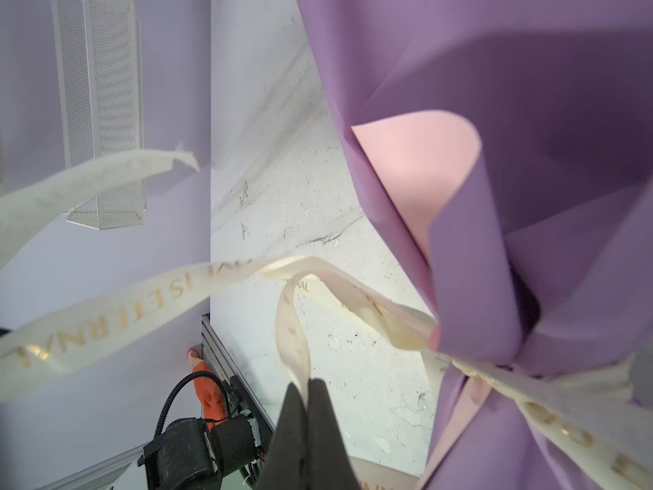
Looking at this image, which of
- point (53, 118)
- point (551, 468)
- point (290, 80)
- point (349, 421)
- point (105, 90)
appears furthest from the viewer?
point (53, 118)

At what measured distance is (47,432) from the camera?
505 mm

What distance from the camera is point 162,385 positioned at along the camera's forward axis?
2.092ft

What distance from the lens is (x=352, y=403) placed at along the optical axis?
0.870 ft

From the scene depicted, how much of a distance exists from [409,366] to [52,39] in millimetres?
642

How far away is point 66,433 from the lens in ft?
1.732

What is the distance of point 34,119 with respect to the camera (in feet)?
1.285

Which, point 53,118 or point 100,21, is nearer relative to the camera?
point 100,21

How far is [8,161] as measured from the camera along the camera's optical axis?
15.12 inches

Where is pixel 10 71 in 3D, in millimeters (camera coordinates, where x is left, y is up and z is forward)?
(472, 243, 365)

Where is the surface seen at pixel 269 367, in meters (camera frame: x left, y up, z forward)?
(0.084, -0.165, 0.396)

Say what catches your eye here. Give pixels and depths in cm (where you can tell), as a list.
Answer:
- orange glove (209,390): 54.1 cm
- cream lettered ribbon (130,313)

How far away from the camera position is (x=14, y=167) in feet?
1.278

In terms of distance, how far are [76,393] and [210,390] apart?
27.4 cm

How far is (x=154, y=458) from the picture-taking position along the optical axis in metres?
0.344

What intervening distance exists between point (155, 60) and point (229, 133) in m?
0.217

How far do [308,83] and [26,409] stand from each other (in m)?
0.729

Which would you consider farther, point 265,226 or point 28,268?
point 28,268
